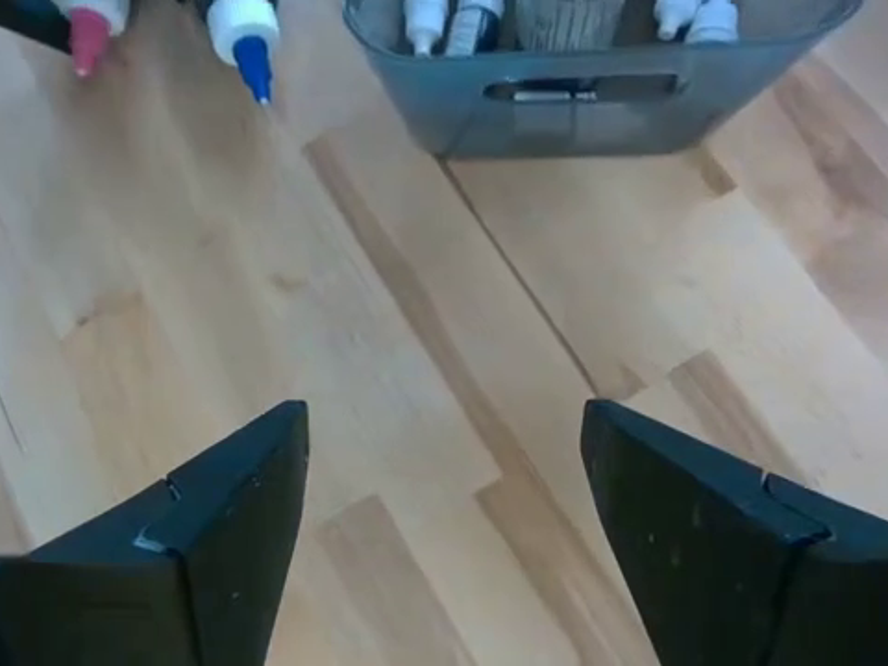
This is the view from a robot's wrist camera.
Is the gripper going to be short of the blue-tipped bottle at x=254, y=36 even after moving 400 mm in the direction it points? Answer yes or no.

no

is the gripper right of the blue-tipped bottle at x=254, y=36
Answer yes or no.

yes

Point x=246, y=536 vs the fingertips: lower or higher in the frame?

lower

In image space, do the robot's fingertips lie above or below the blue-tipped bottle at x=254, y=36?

below

